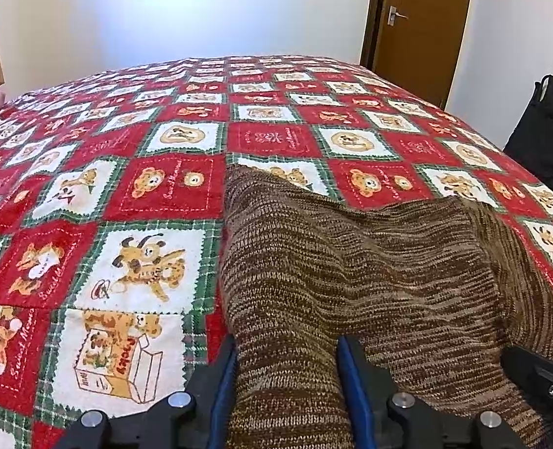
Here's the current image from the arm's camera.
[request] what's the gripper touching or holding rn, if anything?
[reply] It looks to have a piece of brown knit fabric between its fingers.
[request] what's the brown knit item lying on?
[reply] on the patterned patchwork cover
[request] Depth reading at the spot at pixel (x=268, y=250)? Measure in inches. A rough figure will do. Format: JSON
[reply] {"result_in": 5}
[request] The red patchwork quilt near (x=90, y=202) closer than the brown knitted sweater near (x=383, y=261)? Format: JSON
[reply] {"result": false}
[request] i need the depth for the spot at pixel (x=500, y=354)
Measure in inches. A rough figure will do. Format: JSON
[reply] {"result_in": 4}
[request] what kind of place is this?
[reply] It's a room with pale walls and a brown door, and looks like a bedroom.
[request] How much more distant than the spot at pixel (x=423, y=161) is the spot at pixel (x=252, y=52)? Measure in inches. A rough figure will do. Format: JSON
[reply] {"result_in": 59}
